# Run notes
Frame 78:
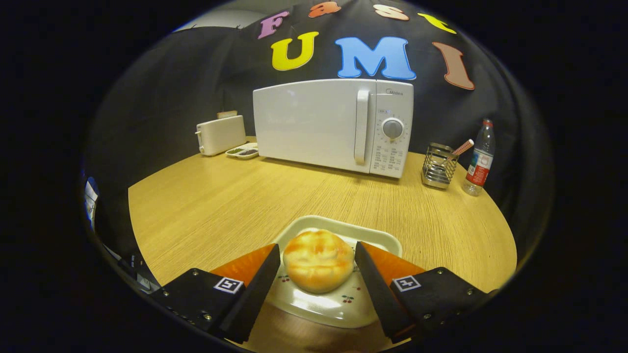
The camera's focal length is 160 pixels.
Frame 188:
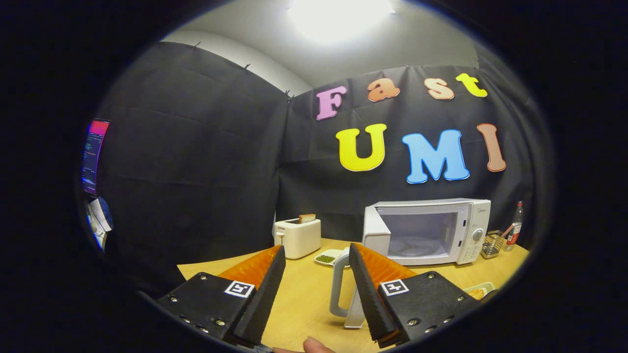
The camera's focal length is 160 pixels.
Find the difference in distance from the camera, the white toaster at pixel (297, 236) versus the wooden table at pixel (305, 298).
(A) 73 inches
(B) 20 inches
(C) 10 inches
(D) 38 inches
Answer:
C
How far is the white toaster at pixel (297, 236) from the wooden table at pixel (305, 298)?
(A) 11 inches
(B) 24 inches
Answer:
A
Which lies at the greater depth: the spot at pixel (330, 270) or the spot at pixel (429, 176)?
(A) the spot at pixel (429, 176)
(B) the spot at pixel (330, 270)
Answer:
A
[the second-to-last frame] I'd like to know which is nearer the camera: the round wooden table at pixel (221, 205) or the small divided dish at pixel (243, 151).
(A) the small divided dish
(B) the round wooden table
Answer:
B
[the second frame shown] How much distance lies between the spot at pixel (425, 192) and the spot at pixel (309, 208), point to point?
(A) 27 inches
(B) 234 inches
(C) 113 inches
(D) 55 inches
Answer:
A
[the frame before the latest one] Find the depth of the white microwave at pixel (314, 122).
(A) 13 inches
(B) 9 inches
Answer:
A
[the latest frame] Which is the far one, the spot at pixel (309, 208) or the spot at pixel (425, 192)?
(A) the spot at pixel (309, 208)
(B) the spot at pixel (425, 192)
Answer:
A
